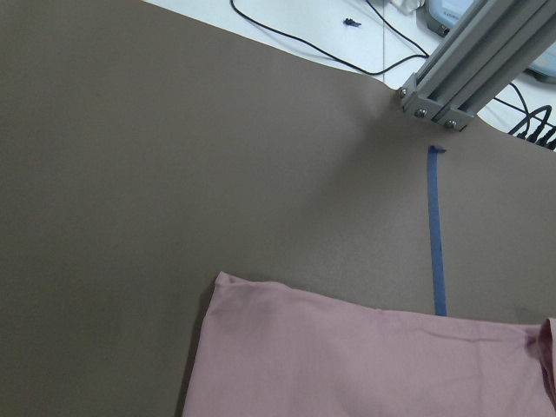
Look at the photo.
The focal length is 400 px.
1. what depth is pixel 479,399 at
(in centimeters) No need to be exact.
27 centimeters
2. How far apart are the aluminium post @ 468,69 and pixel 449,129 in real space, point to point? (in centimeters) No need to be exact.
7 centimeters
3. Is pixel 268,233 set back farther from the camera than the aluminium post @ 468,69? Return a boolean.
false
4. Let me know the depth of pixel 449,129. (in centimeters) No need to be exact.
39 centimeters
5. in the picture how much farther away pixel 353,200 is than pixel 6,162
(in centimeters) No need to be exact.
7 centimeters
6. If I drew a straight line from pixel 232,340 to pixel 6,162, how long would it be? (in centimeters) No need to be exact.
18 centimeters
7. If I'm looking through this camera, how far away is pixel 232,340? (in centimeters) No need to be exact.
24 centimeters
